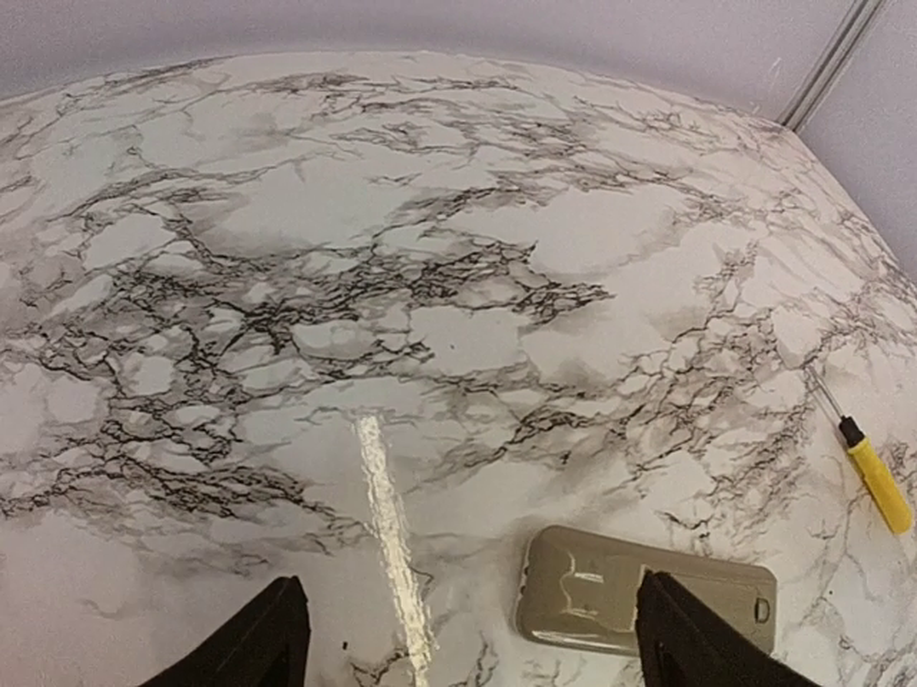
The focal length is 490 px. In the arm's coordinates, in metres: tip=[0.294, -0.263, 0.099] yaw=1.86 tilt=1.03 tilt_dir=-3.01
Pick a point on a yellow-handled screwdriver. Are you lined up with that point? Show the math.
Yellow-handled screwdriver: pixel (877, 475)
Where the gripper would land if lowered vertically: (414, 620)
Error right in the image ≈ 0.308 m
Error up in the image ≈ 0.056 m
Image right, in the arm's axes = (cos(yaw), sin(yaw)) = (cos(1.86), sin(1.86)) = (-0.285, 0.958)
Image up, in the arm's axes = (-sin(yaw), cos(yaw)) = (-0.958, -0.285)
Move = error right × image right + error up × image up = 0.308 × (-0.285, 0.958) + 0.056 × (-0.958, -0.285) = (-0.141, 0.279) m
New position = tip + move = (0.294, -0.263) + (-0.141, 0.279) = (0.153, 0.016) m
Length of the move = √((-0.141)² + 0.279²) = 0.313 m
Lined up (within 0.02 m)? 0.313 ≥ 0.02, so no
